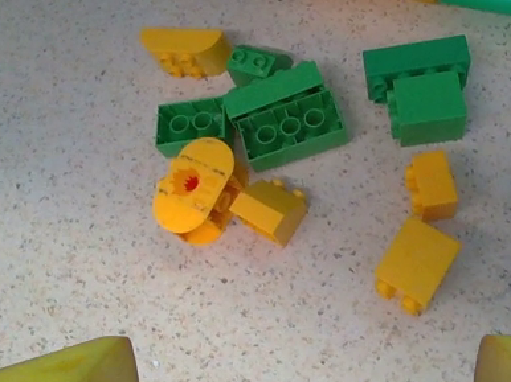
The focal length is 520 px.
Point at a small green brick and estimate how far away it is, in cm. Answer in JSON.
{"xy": [425, 103], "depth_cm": 30.4}
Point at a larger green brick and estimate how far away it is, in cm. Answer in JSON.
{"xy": [441, 54], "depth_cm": 31.5}
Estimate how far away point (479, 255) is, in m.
0.295
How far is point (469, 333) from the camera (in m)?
0.280
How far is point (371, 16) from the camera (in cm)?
37.4
